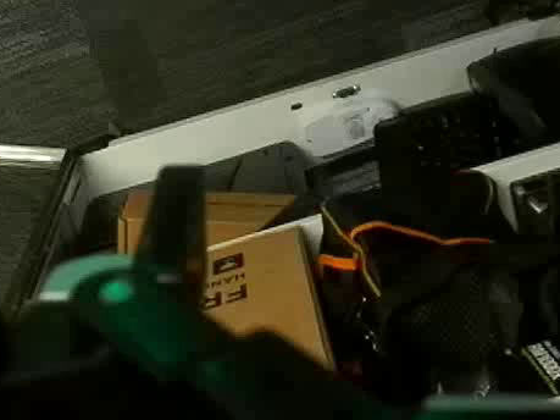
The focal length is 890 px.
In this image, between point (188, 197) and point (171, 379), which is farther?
point (188, 197)

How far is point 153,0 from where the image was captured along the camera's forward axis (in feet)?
4.792

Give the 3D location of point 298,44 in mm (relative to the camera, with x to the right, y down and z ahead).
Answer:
(31, -279, 1491)

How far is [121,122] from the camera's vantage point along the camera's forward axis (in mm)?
1538

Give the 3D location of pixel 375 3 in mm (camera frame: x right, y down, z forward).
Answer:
(158, -345, 1470)

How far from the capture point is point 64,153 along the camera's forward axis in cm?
139.3

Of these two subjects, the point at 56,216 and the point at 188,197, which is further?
the point at 56,216

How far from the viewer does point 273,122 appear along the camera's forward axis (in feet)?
4.608

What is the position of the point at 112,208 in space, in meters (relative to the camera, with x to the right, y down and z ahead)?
(-0.253, -0.004, 1.363)

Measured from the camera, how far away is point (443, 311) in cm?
81.5

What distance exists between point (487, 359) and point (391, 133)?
0.412 metres

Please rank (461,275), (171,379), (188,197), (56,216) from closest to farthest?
(171,379) → (188,197) → (461,275) → (56,216)

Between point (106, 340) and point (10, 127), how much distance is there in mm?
1504

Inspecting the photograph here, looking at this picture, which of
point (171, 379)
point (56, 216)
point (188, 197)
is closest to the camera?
point (171, 379)

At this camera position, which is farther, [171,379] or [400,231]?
[400,231]

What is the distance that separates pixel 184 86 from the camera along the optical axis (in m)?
1.515

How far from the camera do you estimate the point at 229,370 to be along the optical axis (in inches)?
3.63

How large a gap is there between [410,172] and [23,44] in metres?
0.757

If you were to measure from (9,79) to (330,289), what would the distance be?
2.684 ft

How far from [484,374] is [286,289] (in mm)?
210

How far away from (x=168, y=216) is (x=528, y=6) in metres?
1.377

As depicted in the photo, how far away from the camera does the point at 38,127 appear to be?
153.8 cm

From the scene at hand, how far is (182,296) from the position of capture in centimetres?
12.3
